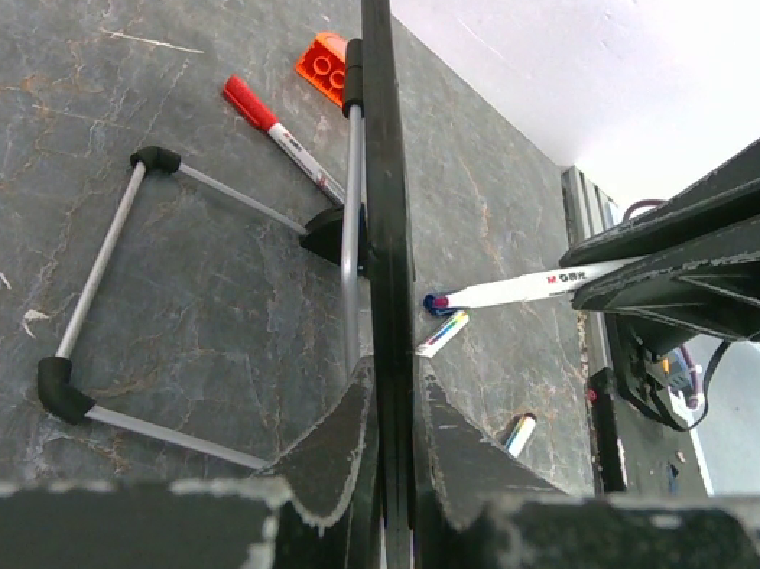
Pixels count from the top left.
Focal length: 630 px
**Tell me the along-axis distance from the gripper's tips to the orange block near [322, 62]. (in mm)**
Something like 360 millimeters.

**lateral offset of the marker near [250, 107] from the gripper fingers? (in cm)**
Approximately 10 centimeters left.

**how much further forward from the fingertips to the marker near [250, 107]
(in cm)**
26 centimeters ahead.

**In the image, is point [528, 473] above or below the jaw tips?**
In the image, point [528, 473] is below the jaw tips.

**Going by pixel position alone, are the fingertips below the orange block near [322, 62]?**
Yes.

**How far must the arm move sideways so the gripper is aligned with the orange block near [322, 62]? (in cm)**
About 6 centimeters left.

